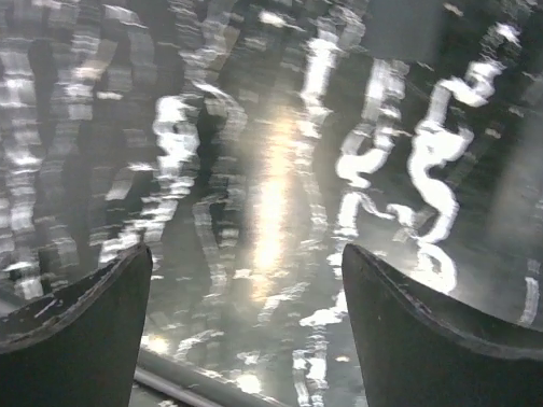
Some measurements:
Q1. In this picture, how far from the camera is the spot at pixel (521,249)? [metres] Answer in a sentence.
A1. In this image, the depth of the spot at pixel (521,249) is roughly 0.227m.

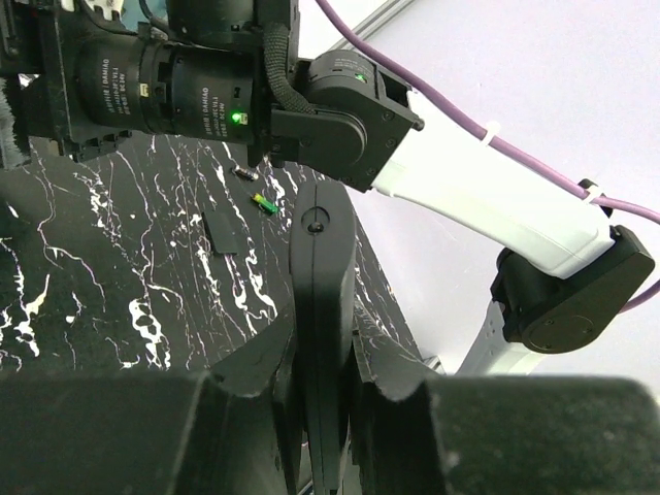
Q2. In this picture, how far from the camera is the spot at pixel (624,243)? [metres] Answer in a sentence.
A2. In this image, the depth of the spot at pixel (624,243) is roughly 0.283m.

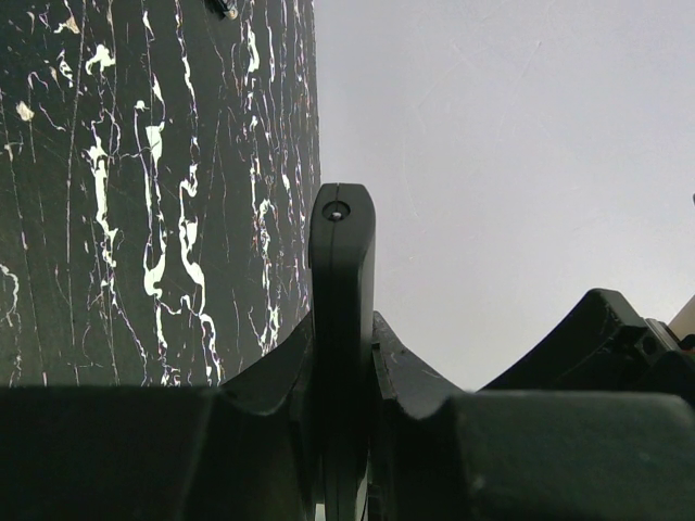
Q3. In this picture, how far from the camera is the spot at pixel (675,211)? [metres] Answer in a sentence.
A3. In this image, the depth of the spot at pixel (675,211) is roughly 0.647m.

